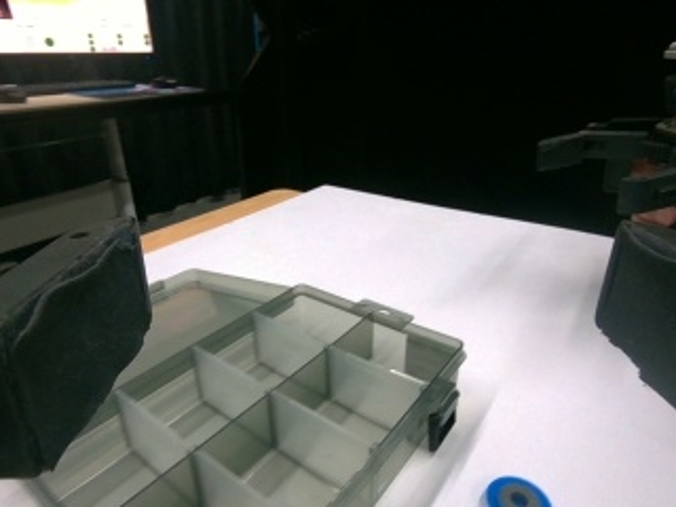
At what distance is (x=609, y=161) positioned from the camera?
0.371 metres

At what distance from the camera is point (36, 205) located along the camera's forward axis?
5.322 ft

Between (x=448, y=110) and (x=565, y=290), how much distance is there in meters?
0.701

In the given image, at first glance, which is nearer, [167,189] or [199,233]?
[199,233]

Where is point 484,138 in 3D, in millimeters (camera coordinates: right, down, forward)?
(311, -244, 970)

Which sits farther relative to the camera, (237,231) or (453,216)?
(453,216)

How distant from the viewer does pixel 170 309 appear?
0.382m

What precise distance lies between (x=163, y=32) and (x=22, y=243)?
121.2 cm

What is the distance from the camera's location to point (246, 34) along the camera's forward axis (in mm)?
2562

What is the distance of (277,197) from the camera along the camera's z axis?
0.727 m

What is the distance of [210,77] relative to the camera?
2.448m

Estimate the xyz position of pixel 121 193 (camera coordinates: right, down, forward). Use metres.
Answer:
(-0.851, -0.237, 1.801)

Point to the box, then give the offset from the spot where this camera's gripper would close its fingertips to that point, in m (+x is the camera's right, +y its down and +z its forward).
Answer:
(284,412), offset (-0.033, 0.086, 0.126)

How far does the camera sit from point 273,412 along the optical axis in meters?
0.239

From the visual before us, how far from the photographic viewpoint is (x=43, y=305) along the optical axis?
63 mm

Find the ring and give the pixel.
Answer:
(516, 495)

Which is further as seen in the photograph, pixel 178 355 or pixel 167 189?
pixel 167 189

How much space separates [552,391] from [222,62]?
258.3 cm

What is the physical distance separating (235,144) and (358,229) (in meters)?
2.329
